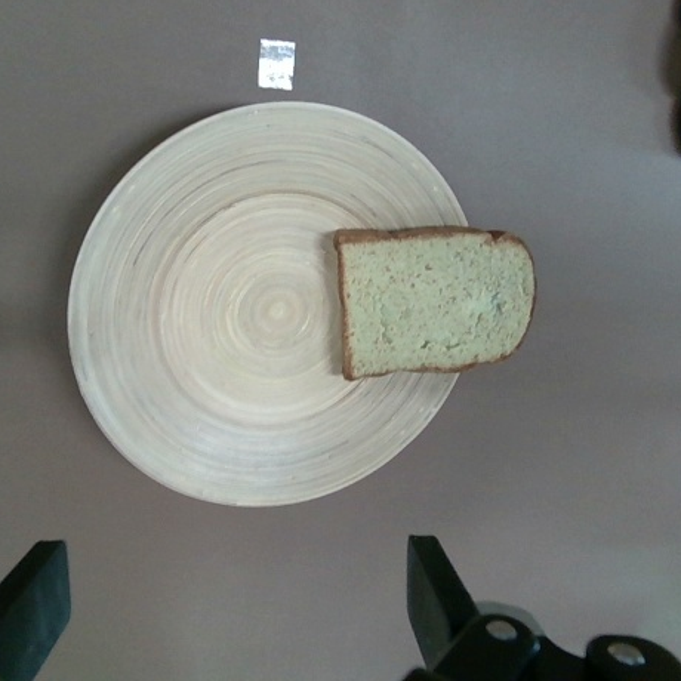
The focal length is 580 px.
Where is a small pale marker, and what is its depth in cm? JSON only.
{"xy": [276, 64], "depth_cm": 38.2}
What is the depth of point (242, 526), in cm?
50.6
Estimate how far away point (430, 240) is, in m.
0.399
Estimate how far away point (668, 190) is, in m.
0.499
